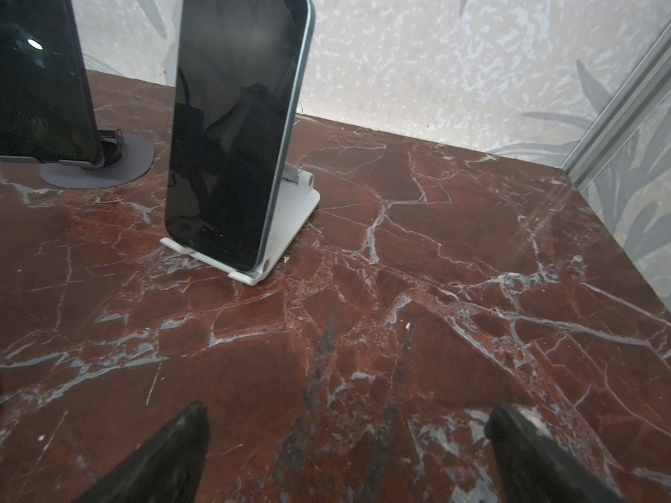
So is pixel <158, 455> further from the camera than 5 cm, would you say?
yes
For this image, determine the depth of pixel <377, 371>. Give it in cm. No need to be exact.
18 cm from the camera.
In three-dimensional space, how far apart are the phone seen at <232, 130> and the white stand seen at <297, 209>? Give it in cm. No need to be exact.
approx 9 cm
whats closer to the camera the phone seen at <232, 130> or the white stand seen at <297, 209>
The phone, by the look of it.
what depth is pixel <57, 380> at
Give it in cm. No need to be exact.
Roughly 15 cm.
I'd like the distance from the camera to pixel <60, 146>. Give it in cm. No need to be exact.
Looks like 21 cm.
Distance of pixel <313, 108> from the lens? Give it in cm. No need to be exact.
Looks like 42 cm.
